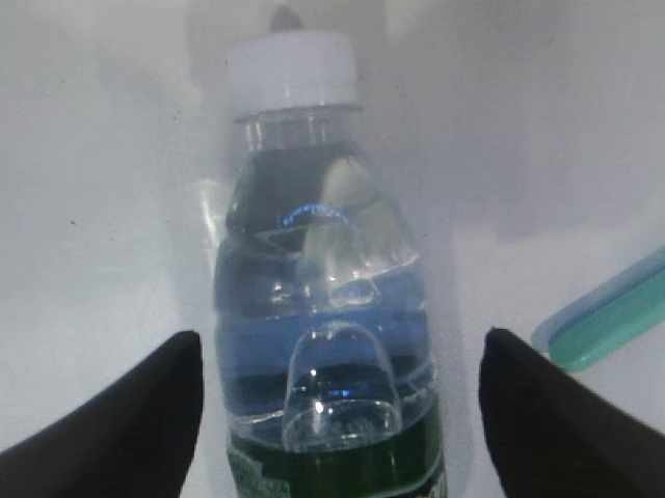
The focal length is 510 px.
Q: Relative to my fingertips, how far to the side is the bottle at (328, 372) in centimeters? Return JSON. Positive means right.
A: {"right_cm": -0.3}
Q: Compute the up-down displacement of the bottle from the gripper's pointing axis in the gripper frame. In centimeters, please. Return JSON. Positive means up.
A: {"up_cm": -0.2}
